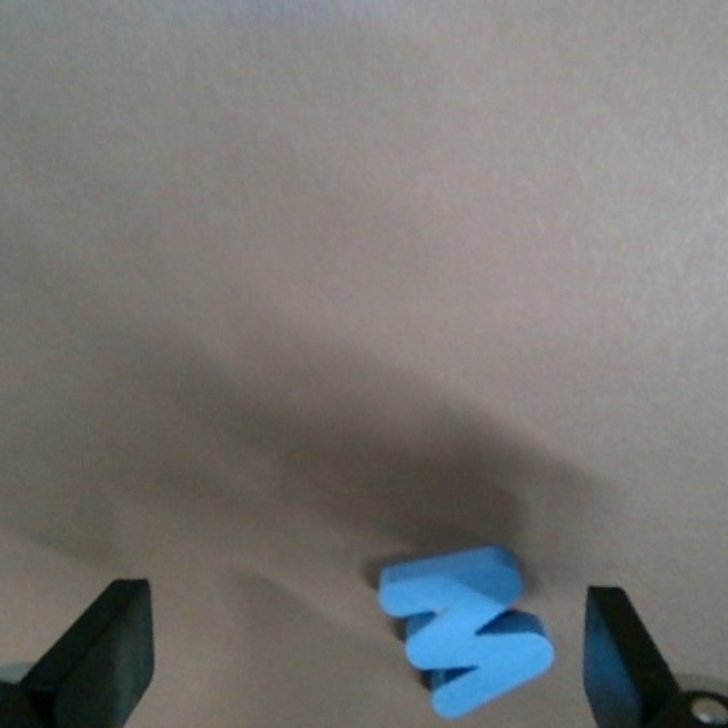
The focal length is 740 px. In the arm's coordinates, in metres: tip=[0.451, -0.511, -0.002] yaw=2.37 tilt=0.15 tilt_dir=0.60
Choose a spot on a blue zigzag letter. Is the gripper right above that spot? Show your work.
Blue zigzag letter: pixel (466, 630)
Going straight down, the gripper lands at: (373, 602)
Gap right in the image ~ 0.022 m
Gap up in the image ~ -0.002 m
Image right, in the arm's axes = (cos(yaw), sin(yaw)) = (cos(2.37), sin(2.37)) = (-0.717, 0.697)
Image up, in the arm's axes = (-sin(yaw), cos(yaw)) = (-0.697, -0.717)
Move = gap right * image right + gap up * image up = 0.022 * (-0.717, 0.697) + (-0.002) * (-0.697, -0.717) = (-0.014, 0.017) m
New position = tip + move = (0.451, -0.511) + (-0.014, 0.017) = (0.437, -0.494) m
Distance to move = sqrt((-0.014)**2 + 0.017**2) = 0.022 m
Lined up (within 0.02 m)? 0.022 >= 0.02, so no
